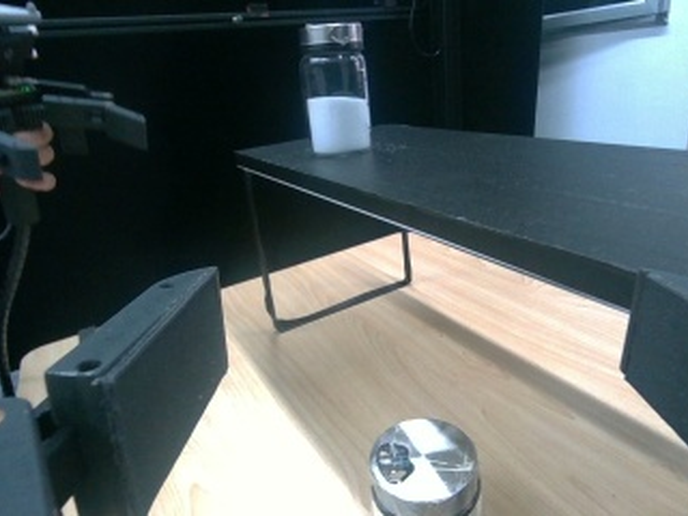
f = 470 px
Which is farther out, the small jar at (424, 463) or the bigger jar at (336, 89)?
As for the small jar at (424, 463) and the bigger jar at (336, 89), the farther away is the bigger jar.
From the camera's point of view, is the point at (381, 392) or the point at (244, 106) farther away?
Between the point at (244, 106) and the point at (381, 392), the more distant from the lens is the point at (244, 106).
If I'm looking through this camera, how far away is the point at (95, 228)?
The point at (95, 228) has a depth from the camera of 41.8 in.
